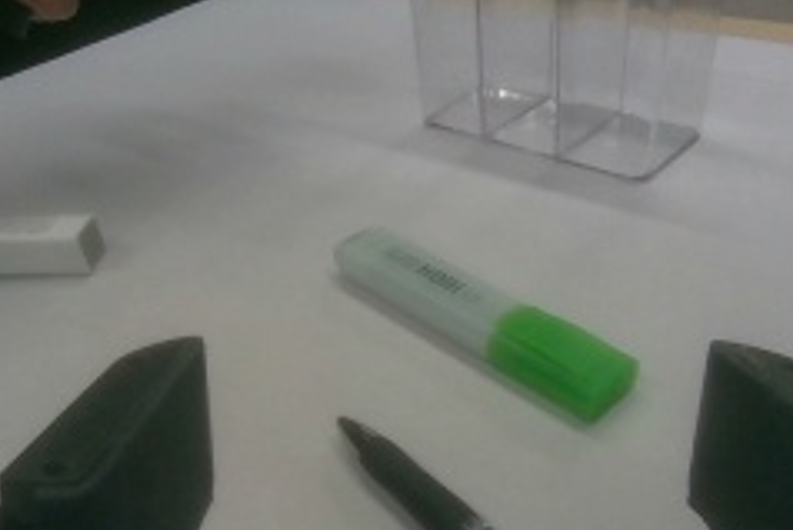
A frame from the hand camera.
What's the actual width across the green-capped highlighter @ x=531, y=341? About 0.022 m, judging by the image.
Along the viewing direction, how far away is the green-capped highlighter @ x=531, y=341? Roughly 0.220 m from the viewpoint.
